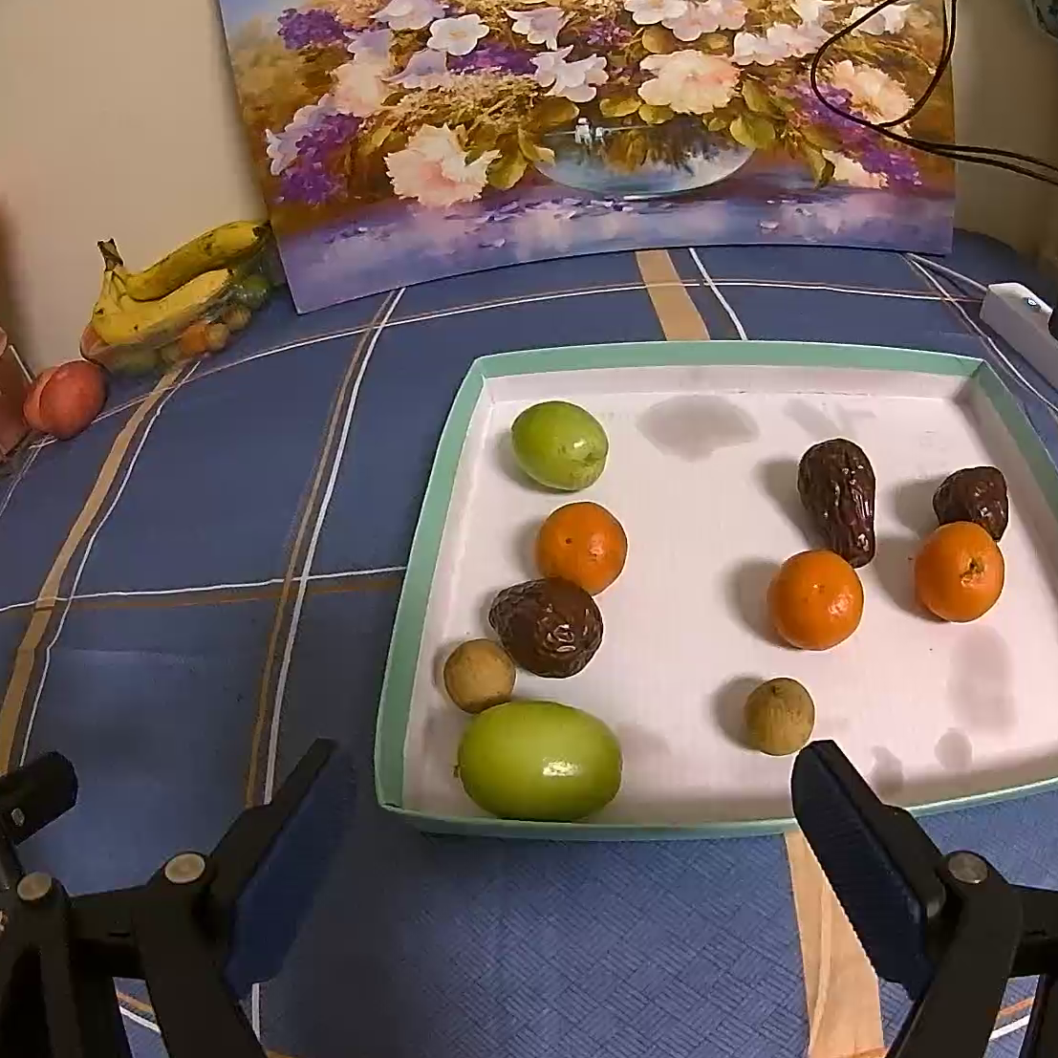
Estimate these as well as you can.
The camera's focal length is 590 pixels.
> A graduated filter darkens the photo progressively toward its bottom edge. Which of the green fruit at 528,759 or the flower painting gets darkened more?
The green fruit
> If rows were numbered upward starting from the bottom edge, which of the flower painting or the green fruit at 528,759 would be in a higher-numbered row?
The flower painting
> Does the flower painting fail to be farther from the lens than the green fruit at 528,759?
No
